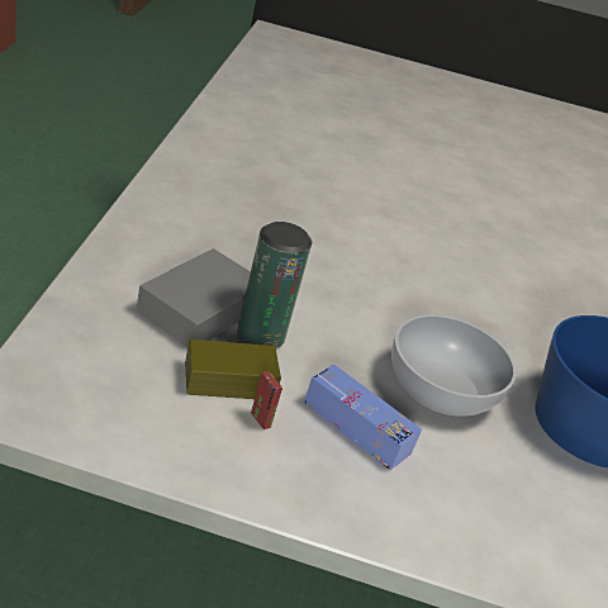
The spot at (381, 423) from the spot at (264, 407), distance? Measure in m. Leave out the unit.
0.11
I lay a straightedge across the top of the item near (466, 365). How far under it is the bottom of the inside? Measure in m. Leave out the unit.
0.05
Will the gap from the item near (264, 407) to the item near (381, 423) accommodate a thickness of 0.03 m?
yes
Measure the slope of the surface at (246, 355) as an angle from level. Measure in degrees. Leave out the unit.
0
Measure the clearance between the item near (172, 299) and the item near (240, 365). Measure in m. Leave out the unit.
0.02
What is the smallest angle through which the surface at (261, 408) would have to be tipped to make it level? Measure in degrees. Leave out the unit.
90
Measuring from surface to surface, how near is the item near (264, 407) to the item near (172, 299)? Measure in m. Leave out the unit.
0.10
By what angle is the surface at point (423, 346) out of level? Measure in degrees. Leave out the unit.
53
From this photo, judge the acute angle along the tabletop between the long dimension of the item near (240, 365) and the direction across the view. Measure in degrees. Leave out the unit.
9
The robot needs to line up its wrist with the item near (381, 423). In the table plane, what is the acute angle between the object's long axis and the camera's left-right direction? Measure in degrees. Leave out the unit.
41
